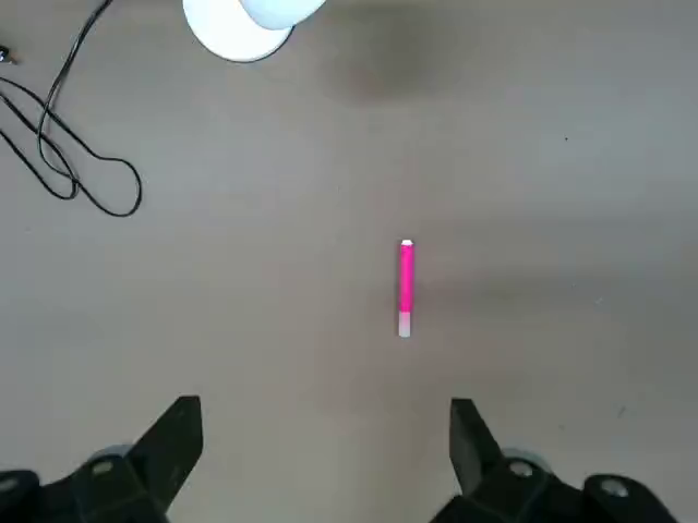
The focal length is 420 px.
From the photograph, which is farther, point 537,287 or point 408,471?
point 408,471

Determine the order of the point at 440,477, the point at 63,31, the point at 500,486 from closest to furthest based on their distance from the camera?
the point at 500,486 < the point at 63,31 < the point at 440,477

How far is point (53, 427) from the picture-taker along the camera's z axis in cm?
62.1

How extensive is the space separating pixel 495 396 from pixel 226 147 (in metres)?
0.50

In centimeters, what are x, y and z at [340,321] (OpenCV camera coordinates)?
(-1.4, 7.5, 58.7)

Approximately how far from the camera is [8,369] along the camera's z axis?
60.6 cm

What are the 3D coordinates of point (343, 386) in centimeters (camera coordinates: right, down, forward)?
(-1.1, 16.9, 60.3)

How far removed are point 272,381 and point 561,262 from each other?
432 mm

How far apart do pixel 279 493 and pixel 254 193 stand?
1.461 feet

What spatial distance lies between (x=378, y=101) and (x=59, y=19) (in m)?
0.41

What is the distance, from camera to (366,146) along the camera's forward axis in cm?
54.7

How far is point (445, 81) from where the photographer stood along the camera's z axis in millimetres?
531

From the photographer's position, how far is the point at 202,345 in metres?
0.60

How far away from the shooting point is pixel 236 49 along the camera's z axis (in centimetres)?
52.1

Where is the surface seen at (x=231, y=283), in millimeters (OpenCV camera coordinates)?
(-163, 22, 580)

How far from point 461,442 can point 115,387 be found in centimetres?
62.6

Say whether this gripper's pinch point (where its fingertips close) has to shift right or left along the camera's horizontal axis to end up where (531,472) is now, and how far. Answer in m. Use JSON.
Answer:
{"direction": "right", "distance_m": 0.049}

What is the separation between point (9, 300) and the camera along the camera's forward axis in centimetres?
58.9

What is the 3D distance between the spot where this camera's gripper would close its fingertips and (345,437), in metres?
0.50

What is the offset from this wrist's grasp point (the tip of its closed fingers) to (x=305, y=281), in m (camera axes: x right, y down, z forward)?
(-0.053, -0.031, 0.422)

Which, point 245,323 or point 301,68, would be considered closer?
point 301,68

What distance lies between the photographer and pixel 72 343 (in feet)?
1.96

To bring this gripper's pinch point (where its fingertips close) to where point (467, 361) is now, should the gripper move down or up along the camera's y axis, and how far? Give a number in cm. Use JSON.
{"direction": "down", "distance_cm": 8.1}

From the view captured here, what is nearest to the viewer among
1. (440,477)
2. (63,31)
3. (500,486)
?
(500,486)

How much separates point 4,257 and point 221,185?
32.2 centimetres

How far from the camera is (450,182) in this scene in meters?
0.55
